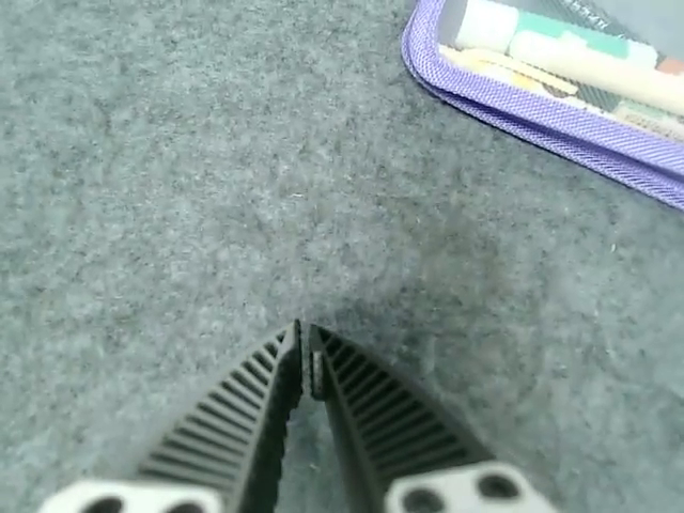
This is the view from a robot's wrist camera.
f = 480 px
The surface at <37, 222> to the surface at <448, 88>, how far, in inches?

6.0 inches

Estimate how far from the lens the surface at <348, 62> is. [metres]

0.189 metres

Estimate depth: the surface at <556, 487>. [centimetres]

15.3 centimetres

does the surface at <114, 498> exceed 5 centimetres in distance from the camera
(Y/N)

Y

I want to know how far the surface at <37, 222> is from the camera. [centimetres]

16.6 centimetres

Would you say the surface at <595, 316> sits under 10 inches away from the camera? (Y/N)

Y

